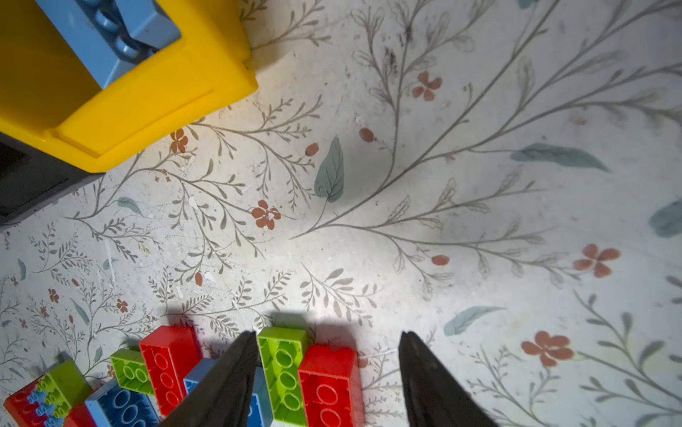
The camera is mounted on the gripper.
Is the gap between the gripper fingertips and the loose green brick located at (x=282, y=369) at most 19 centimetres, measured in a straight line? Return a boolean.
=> true
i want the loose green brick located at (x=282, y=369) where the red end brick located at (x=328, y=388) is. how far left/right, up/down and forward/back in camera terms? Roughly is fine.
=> 3 centimetres right, then 0 centimetres down, then 1 centimetre back
